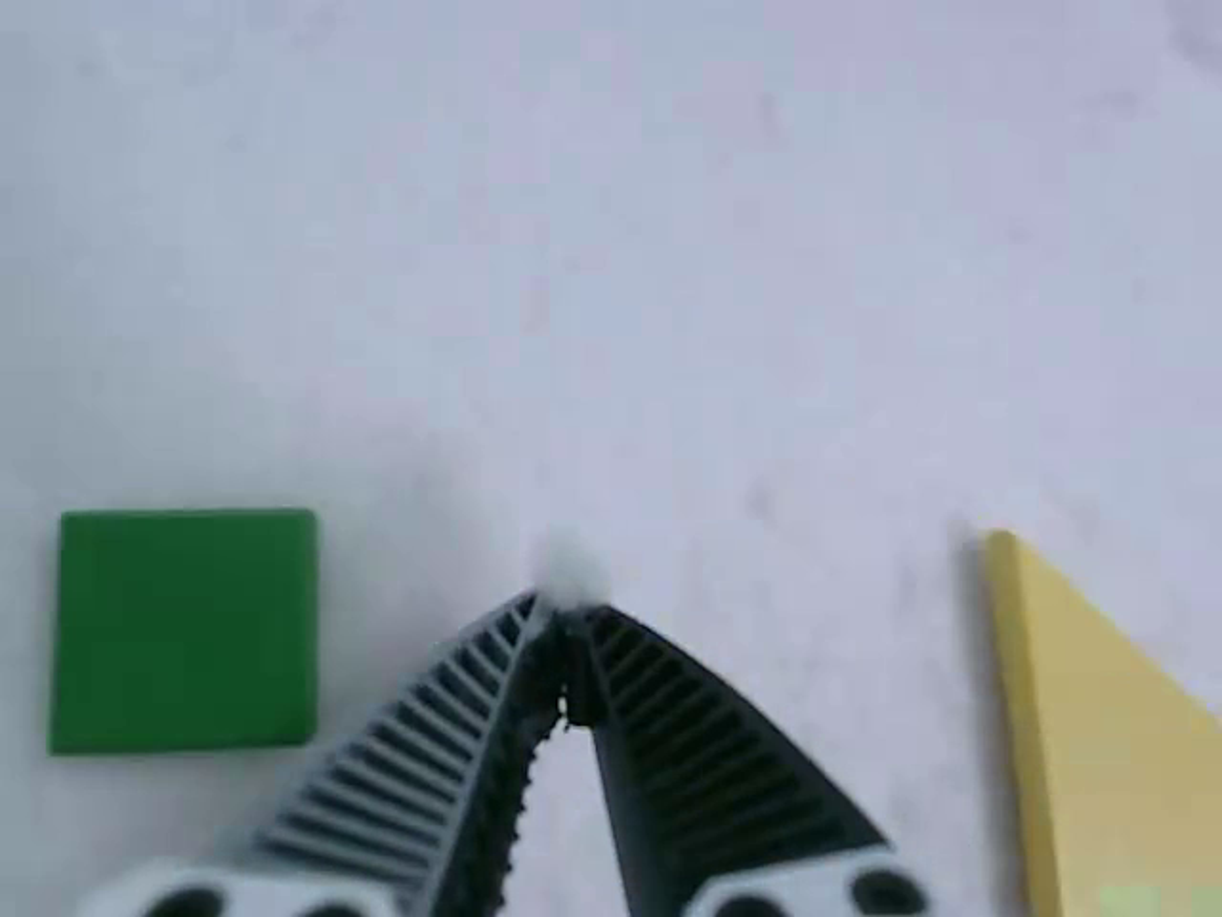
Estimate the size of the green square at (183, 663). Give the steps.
Actual span ≈ 3.5 cm
Opposite edges: (183, 511), (183, 749)
Span in pixels = 749 − 511 = 238 px
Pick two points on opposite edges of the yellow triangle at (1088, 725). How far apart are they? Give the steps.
Actual span ≈ 3.4 cm
Opposite edges: (1006, 737), (1207, 710)
Span in pixels = √((1207 − 1006)² + (737 − 710)²) = 203 px
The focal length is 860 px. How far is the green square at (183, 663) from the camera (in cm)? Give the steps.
Distance from the camera = focal length × actual span ÷ span in pixels = 860 × 3.5 ÷ 238 = 12.6 cm
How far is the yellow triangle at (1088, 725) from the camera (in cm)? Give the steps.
Distance from the camera = focal length × actual span ÷ span in pixels = 860 × 3.4 ÷ 203 = 14.4 cm
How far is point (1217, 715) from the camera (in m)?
0.16
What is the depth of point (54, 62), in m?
0.15
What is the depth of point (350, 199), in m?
0.16
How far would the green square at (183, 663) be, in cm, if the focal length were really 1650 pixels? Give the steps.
Distance from the camera = focal length × actual span ÷ span in pixels = 1650 × 3.5 ÷ 238 = 24.3 cm
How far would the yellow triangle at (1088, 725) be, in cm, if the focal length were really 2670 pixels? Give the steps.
Distance from the camera = focal length × actual span ÷ span in pixels = 2670 × 3.4 ÷ 203 = 44.7 cm
